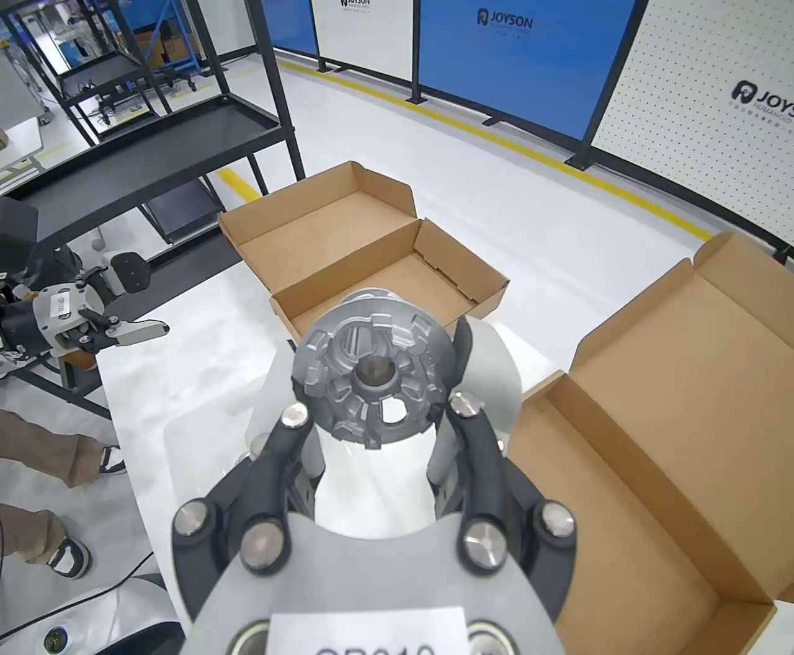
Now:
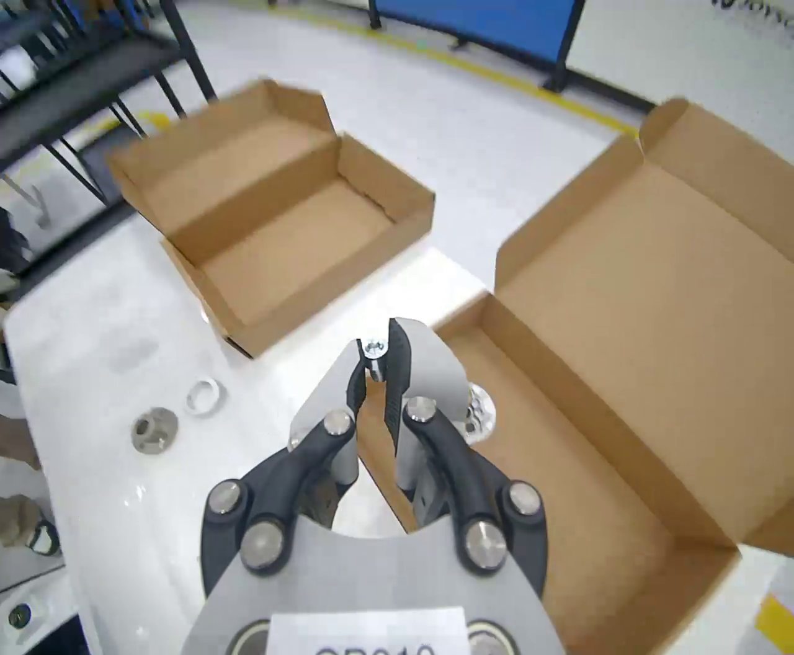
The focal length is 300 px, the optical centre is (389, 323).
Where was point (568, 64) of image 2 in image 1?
[593, 145]
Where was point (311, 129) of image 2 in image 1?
[394, 211]
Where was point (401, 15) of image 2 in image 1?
[439, 91]
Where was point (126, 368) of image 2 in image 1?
[225, 410]
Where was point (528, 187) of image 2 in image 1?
[556, 253]
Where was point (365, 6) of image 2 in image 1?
[407, 78]
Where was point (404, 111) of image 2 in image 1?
[441, 177]
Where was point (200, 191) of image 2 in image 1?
[297, 256]
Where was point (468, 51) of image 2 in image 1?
[499, 126]
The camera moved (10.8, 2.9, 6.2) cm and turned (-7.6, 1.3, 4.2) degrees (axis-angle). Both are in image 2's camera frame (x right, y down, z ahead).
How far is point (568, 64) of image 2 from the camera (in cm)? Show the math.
In image 1: (593, 145)
Lens distortion: too large to triangulate
Depth ≈ 126.4 cm
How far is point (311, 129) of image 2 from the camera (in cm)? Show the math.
In image 1: (394, 211)
Lens distortion: small
Without the rotation = (394, 211) rotated by (7.6, -1.3, -4.2) degrees = (377, 163)
Disparity in x = 377 - 311 = 66 px
Pixels from centre = 377 - 389 = -12 px
Depth = (focal length · move right - pixels from centre · move ahead) / disparity = (300 · 10.8 - (-12) · 6.2) / 66 = (3240 - (-74.4)) / 66 = 3314.4 / 66 = 50.2 cm
